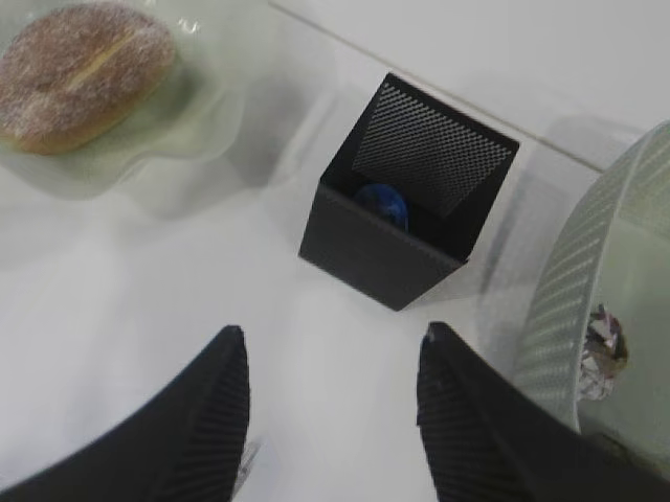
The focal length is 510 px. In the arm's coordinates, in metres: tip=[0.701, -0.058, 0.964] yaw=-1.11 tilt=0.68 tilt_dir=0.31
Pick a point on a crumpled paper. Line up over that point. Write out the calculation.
Crumpled paper: at (603, 351)
Going straight down, the gripper lands at: (289, 351)
Gap right in the image ≈ 0.180 m
Gap up in the image ≈ -0.001 m
Image right, in the arm's axes = (cos(yaw), sin(yaw)) = (cos(-1.11), sin(-1.11)) = (0.445, -0.896)
Image up, in the arm's axes = (-sin(yaw), cos(yaw)) = (0.896, 0.445)
Move = gap right × image right + gap up × image up = 0.180 × (0.445, -0.896) + (-0.001) × (0.896, 0.445) = (0.079, -0.162) m
New position = tip + move = (0.701, -0.058) + (0.079, -0.162) = (0.780, -0.220) m
Distance to move = √(0.079² + (-0.162)²) = 0.180 m
Already lined up (within 0.02 m)? 0.180 ≥ 0.02, so no
